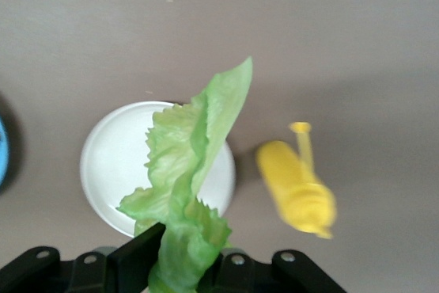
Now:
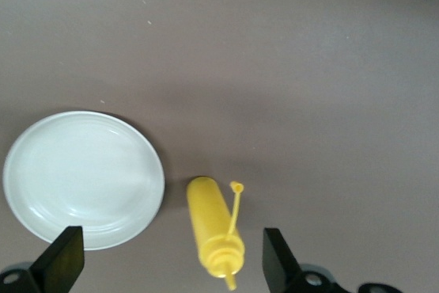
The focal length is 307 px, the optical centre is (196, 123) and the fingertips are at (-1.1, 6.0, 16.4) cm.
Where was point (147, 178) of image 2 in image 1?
[214, 159]
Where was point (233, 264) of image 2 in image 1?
[320, 212]
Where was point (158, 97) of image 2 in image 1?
[203, 71]
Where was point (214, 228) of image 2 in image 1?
[289, 182]
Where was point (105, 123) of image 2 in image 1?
[159, 110]
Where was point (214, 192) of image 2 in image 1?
[284, 151]
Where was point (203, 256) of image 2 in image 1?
[284, 214]
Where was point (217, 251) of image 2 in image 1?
[297, 203]
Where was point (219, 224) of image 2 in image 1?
[294, 178]
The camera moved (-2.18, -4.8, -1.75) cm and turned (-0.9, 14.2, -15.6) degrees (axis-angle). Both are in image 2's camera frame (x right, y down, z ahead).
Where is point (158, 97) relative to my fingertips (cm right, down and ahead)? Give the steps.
In image 1: (203, 71)
Lens distortion: small
Without the rotation = (203, 71) rotated by (0.9, -14.2, 15.6) degrees = (142, 58)
Disparity in y = 58 - 97 = -39 px
Pixels from centre = 58 - 123 = -65 px
Depth = (focal length · move down - pixels from centre · move ahead) / disparity = (307 · (-4.8) - (-65) · (-1.75)) / (-39) = (-1473.6 - 113.75) / (-39) = -1587.35 / (-39) = 40.7 cm
Right of the camera = (x - centre x) · depth / focal length = (158 - 196) · 40.7 / 307 = -5.0 cm
Down from the camera = (y - centre y) · depth / focal length = (97 - 123) · 40.7 / 307 = -3.4 cm
From the fingertips = (right, down, depth) - fingertips = (-5.0, -3.4, 40.7) - (-1.1, 6.0, 16.4) = (-3.9, -9.4, 24.3) cm
Between the fingers? no
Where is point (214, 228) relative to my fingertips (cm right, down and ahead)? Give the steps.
In image 1: (289, 182)
Lens distortion: small
Without the rotation = (289, 182) rotated by (0.9, -14.2, 15.6) degrees = (193, 187)
Disparity in y = 187 - 228 = -41 px
Pixels from centre = 187 - 123 = 64 px
Depth = (focal length · move down - pixels from centre · move ahead) / disparity = (307 · (-4.8) - 64 · (-1.75)) / (-41) = (-1473.6 - (-112)) / (-41) = -1361.6 / (-41) = 33.2 cm
Right of the camera = (x - centre x) · depth / focal length = (214 - 196) · 33.2 / 307 = 1.9 cm
Down from the camera = (y - centre y) · depth / focal length = (228 - 123) · 33.2 / 307 = 11.4 cm
From the fingertips = (right, down, depth) - fingertips = (1.9, 11.4, 33.2) - (-1.1, 6.0, 16.4) = (3.0, 5.4, 16.8) cm
Between the fingers? no
